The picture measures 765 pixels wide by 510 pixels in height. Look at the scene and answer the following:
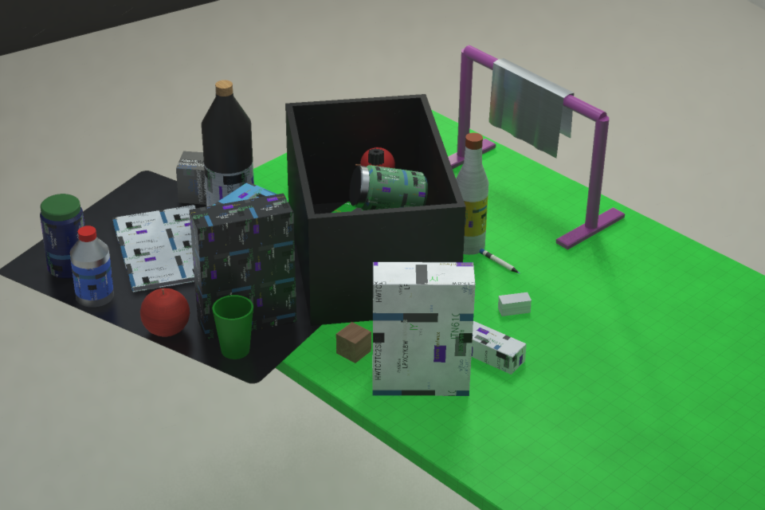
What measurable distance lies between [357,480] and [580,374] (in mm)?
1198

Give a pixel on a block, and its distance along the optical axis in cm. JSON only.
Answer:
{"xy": [514, 304], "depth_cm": 259.4}

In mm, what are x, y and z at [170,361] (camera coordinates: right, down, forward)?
(-548, 276, 3917)

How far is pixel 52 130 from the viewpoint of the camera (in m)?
4.864

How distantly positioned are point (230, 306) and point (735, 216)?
7.832ft

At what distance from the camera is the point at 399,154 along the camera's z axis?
2.841 metres

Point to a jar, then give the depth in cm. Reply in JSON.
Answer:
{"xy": [386, 188], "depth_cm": 256.1}

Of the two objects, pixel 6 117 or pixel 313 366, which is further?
pixel 6 117

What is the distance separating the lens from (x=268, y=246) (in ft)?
8.121

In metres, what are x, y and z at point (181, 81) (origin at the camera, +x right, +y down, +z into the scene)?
(-0.683, -0.588, 5.134)

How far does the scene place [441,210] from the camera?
2479 millimetres

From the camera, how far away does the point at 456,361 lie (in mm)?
2389

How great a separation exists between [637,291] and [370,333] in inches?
19.73

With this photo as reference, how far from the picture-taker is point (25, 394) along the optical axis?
3.807 metres

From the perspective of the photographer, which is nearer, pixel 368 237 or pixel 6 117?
pixel 368 237

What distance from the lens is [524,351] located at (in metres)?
2.488

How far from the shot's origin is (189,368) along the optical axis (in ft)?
12.777

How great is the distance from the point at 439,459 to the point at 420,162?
719 millimetres
